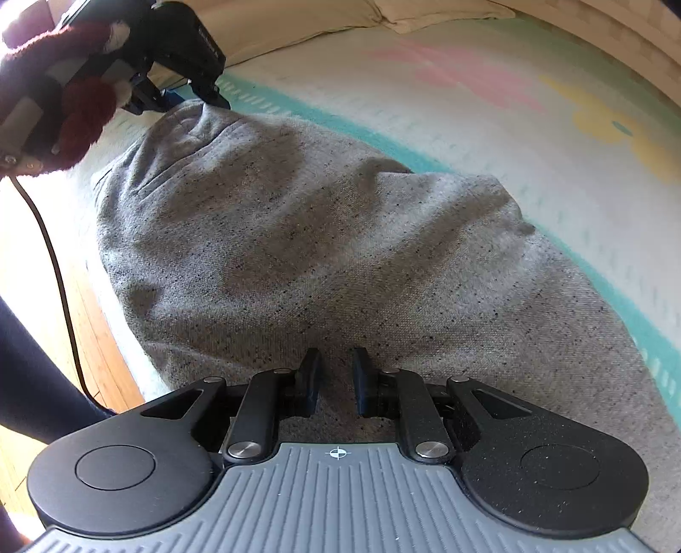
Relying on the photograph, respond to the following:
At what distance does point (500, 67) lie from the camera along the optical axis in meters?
0.434

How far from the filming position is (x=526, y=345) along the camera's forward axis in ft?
0.418

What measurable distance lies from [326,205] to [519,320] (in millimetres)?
113

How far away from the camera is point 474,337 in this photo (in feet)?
0.430

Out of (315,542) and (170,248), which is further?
(170,248)

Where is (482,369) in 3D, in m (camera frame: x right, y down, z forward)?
(0.063, 0.037, 0.124)

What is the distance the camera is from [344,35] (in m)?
0.482

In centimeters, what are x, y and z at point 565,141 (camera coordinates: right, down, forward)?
(30.7, -19.2, 31.1)

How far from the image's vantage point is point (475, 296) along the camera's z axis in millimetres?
139

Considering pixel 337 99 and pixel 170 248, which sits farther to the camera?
pixel 337 99

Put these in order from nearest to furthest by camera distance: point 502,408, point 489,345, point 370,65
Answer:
1. point 502,408
2. point 489,345
3. point 370,65

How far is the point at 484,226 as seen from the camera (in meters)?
0.156

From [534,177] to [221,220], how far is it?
27.2 cm

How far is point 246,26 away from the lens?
16.61 inches

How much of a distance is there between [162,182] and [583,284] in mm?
258

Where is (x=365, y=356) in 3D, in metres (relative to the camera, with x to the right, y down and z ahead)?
(0.011, 0.027, 0.116)

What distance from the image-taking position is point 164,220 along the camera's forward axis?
158 mm

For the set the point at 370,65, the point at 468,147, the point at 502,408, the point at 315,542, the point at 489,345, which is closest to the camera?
the point at 315,542

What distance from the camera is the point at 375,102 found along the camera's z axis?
0.308 metres

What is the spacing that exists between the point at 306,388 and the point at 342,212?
98mm

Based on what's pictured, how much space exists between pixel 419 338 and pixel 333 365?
0.128ft

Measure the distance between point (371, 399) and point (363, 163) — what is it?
13.5 cm

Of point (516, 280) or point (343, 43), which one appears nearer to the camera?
point (516, 280)
